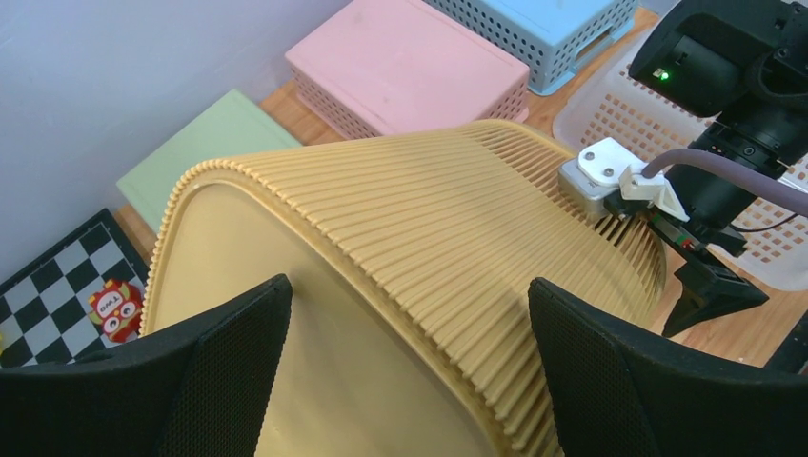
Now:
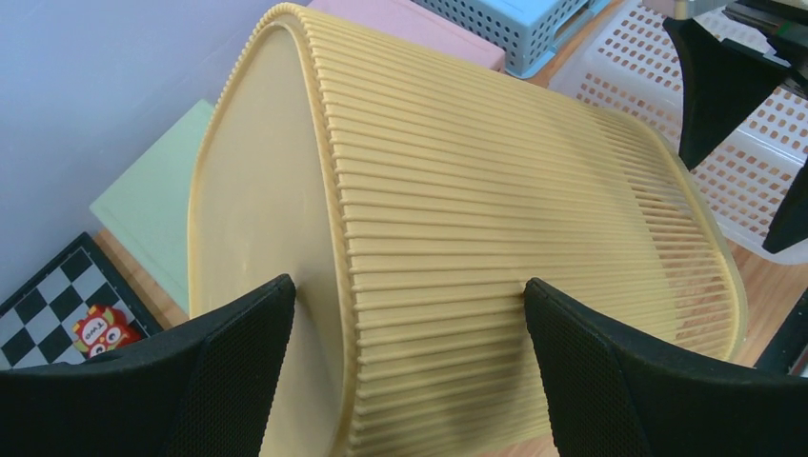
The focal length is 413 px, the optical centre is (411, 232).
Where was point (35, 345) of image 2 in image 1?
[48, 314]
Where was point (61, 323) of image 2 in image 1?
[76, 294]
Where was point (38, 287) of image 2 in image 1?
[55, 257]
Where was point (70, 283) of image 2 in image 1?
[88, 256]
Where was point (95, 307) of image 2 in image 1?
[112, 282]
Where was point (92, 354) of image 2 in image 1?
[105, 328]
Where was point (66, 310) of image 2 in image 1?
[81, 282]
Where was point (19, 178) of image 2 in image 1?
[52, 149]
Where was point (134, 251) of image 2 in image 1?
[157, 229]
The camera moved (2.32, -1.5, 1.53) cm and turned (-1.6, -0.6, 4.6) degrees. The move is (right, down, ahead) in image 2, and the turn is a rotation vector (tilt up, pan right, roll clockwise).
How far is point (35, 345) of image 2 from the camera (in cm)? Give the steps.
Same point in image 1: (48, 314)
Lens distortion: small
Without the rotation = (48, 314) rotated by (1.6, 0.6, -4.6) degrees = (65, 330)
Shift in x = 65 - 35 = 30 px
Pixels from centre = 65 - 411 = -346 px
Depth = (focal length * move right - pixels from centre * move ahead) / shift = (413 * 2.32 - (-346) * 1.53) / 30 = (958.16 - (-529.38)) / 30 = 1487.54 / 30 = 49.6 cm
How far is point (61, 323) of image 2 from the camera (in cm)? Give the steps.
Same point in image 1: (76, 294)
Lens distortion: small
Without the rotation = (76, 294) rotated by (1.6, 0.6, -4.6) degrees = (90, 308)
Shift in x = 90 - 61 = 29 px
Pixels from centre = 90 - 411 = -321 px
Depth = (focal length * move right - pixels from centre * move ahead) / shift = (413 * 2.32 - (-321) * 1.53) / 29 = (958.16 - (-491.13)) / 29 = 1449.29 / 29 = 50.0 cm
